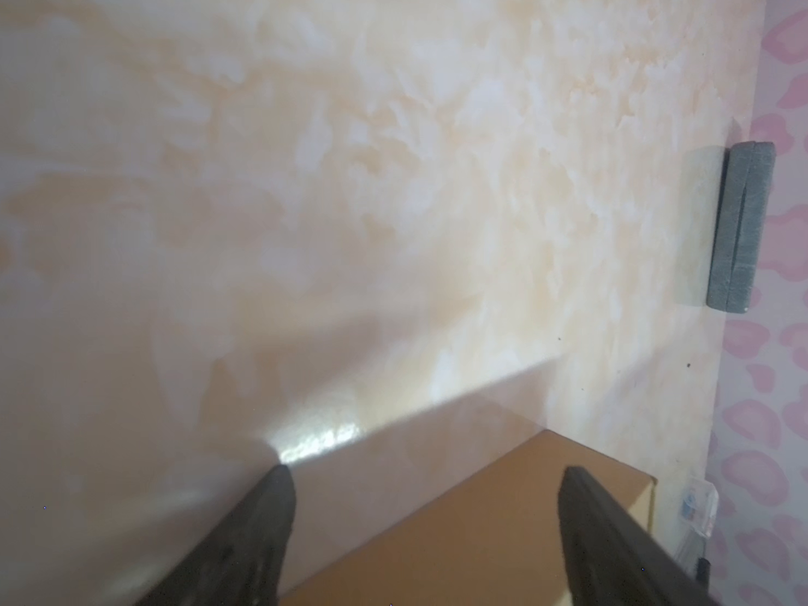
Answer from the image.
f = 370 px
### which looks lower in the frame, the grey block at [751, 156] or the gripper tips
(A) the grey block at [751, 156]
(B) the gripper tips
(B) the gripper tips

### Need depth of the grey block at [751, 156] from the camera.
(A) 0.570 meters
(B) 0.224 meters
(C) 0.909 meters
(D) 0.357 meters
(D) 0.357 meters

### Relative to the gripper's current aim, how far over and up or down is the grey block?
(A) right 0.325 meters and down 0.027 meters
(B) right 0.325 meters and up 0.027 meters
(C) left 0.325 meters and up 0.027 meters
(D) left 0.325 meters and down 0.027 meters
(B) right 0.325 meters and up 0.027 meters

